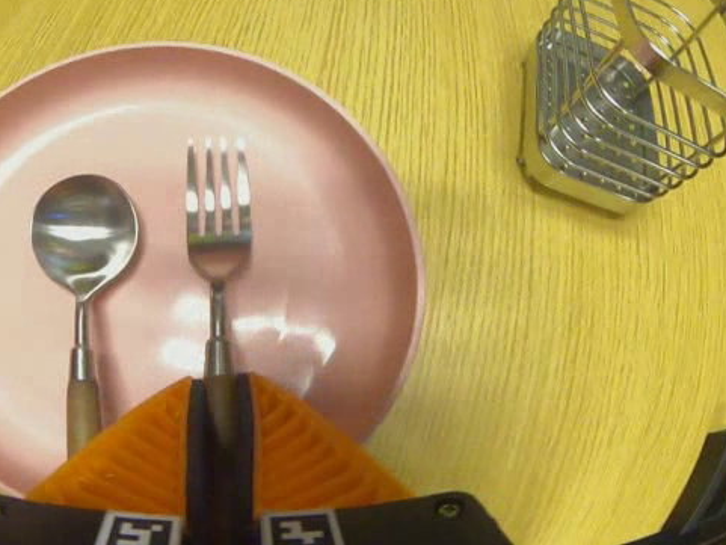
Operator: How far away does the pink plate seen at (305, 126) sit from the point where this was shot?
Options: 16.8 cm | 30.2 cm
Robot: 16.8 cm
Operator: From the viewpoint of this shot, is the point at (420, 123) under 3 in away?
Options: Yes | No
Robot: No
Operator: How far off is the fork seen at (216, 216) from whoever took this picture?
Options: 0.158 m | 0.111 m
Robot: 0.158 m
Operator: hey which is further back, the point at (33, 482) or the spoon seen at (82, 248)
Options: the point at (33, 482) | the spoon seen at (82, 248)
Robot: the spoon seen at (82, 248)
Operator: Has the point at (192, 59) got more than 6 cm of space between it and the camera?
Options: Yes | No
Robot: Yes
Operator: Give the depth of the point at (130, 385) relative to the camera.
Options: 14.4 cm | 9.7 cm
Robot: 14.4 cm
